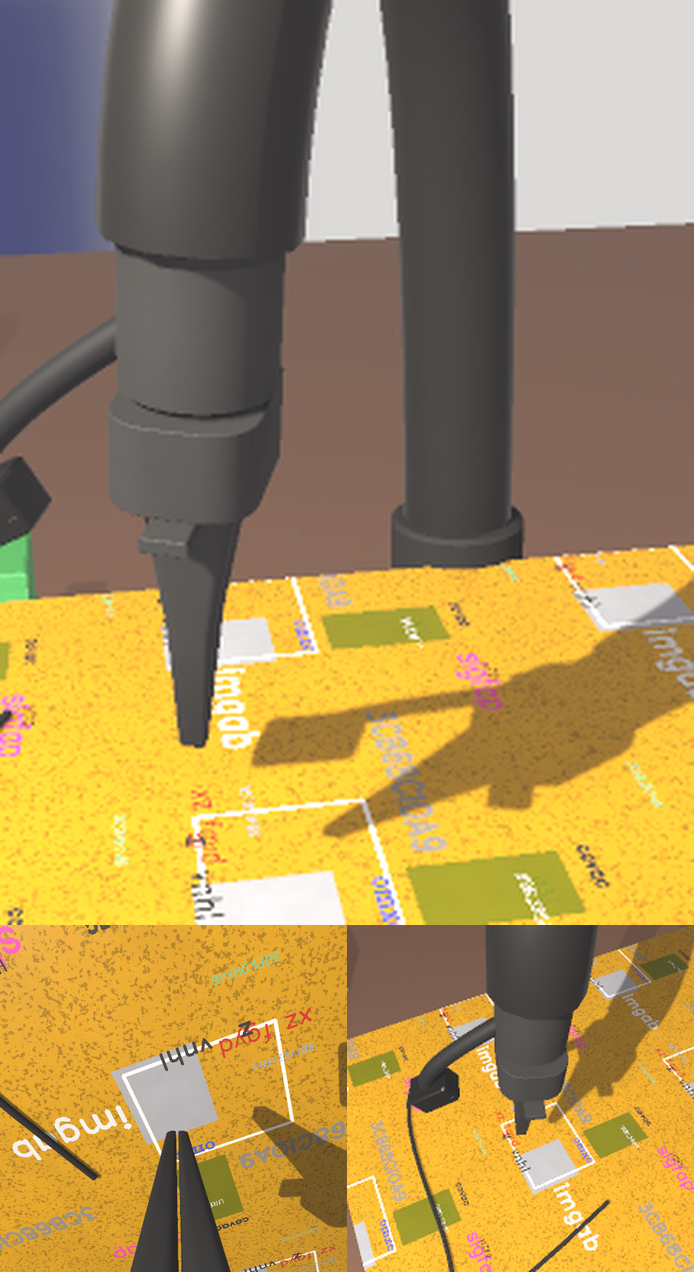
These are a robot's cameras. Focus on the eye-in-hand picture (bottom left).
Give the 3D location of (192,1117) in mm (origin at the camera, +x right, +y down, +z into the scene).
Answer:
(13, 14, 213)

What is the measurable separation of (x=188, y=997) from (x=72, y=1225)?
0.210 metres

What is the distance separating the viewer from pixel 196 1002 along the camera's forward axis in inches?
6.87

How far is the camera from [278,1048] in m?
0.194

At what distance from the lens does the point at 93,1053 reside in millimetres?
183

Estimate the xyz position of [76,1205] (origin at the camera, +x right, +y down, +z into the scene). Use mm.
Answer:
(-80, 88, 243)

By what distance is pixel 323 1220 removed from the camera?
11.24 inches

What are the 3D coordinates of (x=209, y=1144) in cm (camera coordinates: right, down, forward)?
(2.8, 3.5, 22.6)

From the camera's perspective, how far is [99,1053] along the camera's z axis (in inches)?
7.23

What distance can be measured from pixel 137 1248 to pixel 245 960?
15.7 cm

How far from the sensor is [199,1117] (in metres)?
0.213

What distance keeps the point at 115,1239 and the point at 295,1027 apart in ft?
0.762

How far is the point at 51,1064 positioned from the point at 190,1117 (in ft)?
0.326

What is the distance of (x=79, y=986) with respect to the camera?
0.164m

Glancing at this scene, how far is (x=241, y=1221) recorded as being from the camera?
274 millimetres

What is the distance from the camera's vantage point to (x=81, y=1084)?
0.192 m

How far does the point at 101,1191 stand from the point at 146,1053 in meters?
0.123
